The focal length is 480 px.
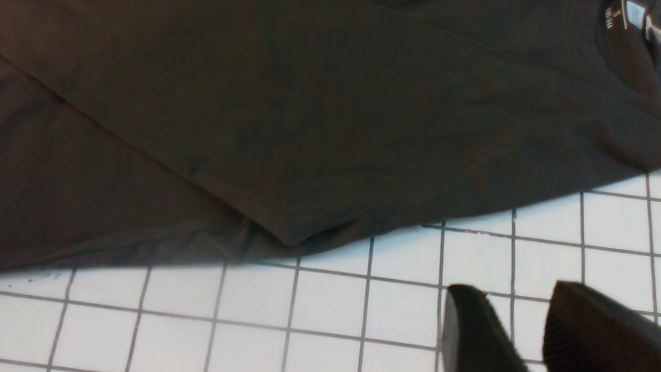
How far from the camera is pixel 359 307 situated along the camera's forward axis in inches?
12.22

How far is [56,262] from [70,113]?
0.107 m

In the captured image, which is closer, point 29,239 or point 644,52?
point 29,239

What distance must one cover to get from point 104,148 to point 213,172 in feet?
0.259

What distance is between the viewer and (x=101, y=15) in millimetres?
371

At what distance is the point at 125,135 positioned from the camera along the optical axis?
34.3cm

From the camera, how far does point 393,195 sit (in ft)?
1.086

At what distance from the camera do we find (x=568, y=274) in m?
0.318

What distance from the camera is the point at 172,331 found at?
0.305 m

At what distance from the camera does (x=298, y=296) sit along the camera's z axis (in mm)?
312

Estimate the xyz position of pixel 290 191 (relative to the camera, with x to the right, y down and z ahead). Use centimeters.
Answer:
(-2.8, 0.4, 33.1)

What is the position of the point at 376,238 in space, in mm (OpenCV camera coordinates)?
(32, 36, 324)

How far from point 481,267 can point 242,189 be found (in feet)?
0.564

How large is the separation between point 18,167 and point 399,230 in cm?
26.6

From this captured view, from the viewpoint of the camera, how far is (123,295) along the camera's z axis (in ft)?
1.022

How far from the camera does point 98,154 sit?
33.9 centimetres

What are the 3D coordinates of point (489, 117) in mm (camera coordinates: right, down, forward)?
(117, -51, 350)

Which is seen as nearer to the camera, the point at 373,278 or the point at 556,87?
the point at 373,278

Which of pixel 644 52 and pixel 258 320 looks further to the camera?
pixel 644 52

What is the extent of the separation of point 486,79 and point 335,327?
8.39 inches

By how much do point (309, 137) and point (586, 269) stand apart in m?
0.210
